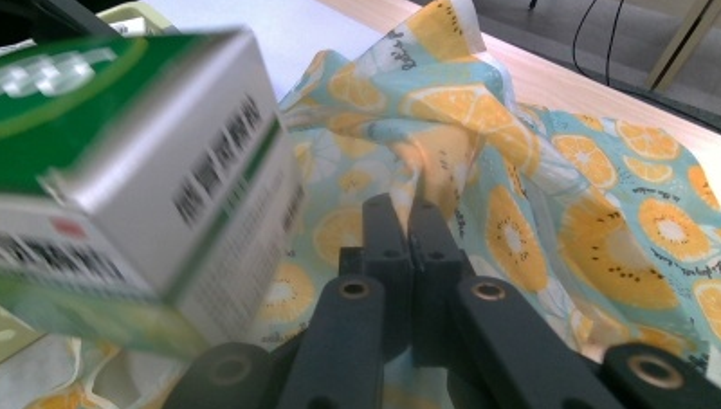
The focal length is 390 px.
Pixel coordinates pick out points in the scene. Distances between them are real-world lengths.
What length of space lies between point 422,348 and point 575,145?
0.905 feet

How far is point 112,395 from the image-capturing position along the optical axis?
0.217m

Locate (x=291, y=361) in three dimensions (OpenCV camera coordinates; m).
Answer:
(-0.011, 0.025, 0.063)

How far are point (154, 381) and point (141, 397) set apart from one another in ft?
0.034

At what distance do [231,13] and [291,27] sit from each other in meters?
0.090

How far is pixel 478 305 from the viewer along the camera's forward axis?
66 millimetres

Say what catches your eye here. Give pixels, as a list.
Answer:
- cloth (611, 211)
- box (134, 184)

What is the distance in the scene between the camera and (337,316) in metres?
0.064

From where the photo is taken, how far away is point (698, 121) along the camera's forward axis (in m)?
1.193

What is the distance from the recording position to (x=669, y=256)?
241 mm

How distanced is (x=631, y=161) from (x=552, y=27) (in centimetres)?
152.8

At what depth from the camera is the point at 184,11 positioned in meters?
0.492

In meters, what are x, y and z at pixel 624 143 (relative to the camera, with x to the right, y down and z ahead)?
(0.202, -0.047, 0.297)

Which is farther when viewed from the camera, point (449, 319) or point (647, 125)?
point (647, 125)

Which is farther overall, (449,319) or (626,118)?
(626,118)

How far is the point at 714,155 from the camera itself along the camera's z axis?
0.324 meters

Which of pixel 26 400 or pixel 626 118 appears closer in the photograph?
pixel 26 400

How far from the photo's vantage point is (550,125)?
0.313 m
